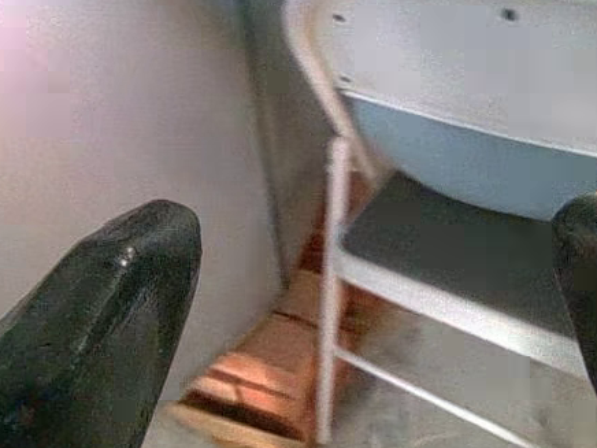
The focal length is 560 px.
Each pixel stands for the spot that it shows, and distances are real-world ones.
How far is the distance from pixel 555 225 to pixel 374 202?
1.994 feet

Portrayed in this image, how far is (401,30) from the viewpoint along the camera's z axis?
424 mm

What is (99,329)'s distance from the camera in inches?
2.63

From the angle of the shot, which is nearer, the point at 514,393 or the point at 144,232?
the point at 144,232

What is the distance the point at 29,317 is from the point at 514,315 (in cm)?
53.4

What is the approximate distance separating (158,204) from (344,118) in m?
0.51

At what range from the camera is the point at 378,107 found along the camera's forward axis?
1.736 feet

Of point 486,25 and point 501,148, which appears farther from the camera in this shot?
point 501,148

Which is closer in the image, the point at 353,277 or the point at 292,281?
the point at 353,277

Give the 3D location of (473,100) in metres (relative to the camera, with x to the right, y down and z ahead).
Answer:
(0.142, -0.101, 0.441)

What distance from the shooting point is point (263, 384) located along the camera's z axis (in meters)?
0.79

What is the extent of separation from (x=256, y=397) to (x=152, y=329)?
774 mm

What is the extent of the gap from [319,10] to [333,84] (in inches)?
3.70

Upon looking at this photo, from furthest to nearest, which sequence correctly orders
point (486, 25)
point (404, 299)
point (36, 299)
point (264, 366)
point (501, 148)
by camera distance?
point (264, 366), point (404, 299), point (501, 148), point (486, 25), point (36, 299)

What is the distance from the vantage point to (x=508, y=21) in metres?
0.36

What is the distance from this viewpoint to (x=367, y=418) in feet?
3.01

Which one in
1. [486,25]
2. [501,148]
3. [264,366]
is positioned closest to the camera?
[486,25]

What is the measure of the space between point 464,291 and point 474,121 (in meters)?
0.19

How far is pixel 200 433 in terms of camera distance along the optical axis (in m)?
0.89

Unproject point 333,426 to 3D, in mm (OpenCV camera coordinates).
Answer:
(58, 329, 917)

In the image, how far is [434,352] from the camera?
3.253 feet

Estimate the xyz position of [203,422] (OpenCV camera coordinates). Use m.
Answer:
(-0.146, 0.306, 0.883)

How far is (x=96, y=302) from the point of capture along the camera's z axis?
68 mm
